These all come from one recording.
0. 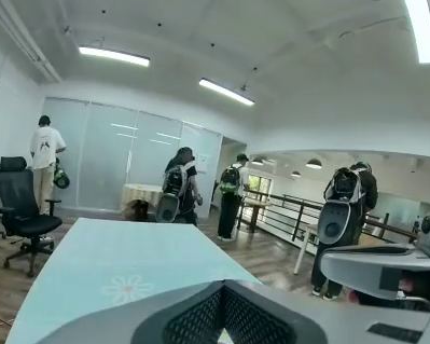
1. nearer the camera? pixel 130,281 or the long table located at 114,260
Pixel 130,281, by the look of it.
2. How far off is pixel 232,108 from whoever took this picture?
Depth: 4.50 meters.
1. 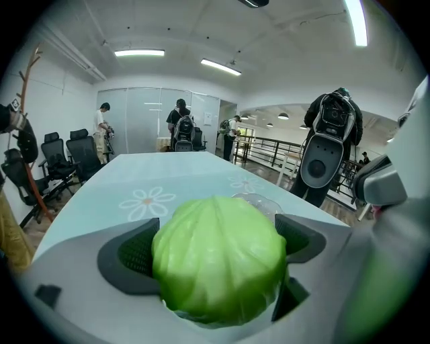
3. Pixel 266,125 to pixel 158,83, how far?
Straight line: 4.41 meters.
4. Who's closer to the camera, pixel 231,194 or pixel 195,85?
Going with pixel 231,194.
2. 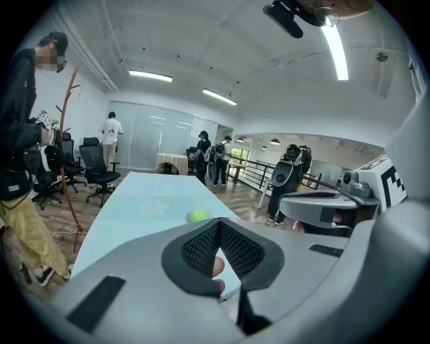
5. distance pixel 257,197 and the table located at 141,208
My estimate is 2.99 meters.
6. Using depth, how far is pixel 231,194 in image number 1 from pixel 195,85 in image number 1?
approx 4.06 meters
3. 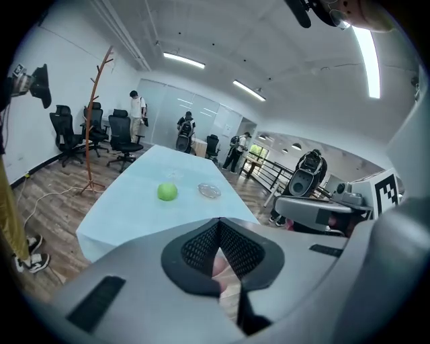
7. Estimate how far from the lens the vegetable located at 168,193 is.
It's about 0.44 meters away.
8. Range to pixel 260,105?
3.94 meters, roughly.
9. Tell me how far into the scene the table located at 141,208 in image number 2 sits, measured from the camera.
Its depth is about 0.49 meters.
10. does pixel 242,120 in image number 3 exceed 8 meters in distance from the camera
no
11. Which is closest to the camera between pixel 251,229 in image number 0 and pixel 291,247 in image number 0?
It looks like pixel 291,247 in image number 0 is nearer.
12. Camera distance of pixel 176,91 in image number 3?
Roughly 2.96 meters.
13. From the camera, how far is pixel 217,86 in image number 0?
About 2.93 meters.
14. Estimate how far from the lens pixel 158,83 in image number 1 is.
It's 2.36 meters away.
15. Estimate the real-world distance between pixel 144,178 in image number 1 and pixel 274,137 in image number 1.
Just about 4.57 meters.
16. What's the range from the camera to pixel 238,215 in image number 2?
It's 1.87 meters away.
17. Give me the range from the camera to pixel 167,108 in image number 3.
Maybe 3.10 meters.
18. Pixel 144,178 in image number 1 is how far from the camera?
About 0.36 meters from the camera.
